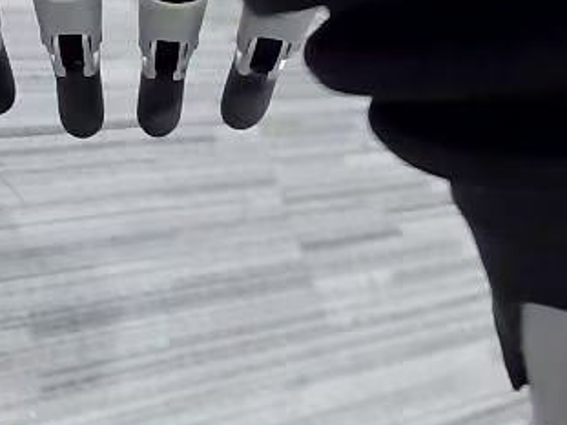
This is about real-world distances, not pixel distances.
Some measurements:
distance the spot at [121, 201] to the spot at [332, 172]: 0.32 metres.
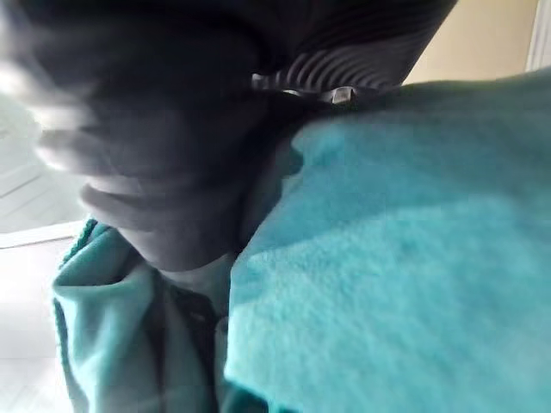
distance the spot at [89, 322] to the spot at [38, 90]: 0.06 metres.
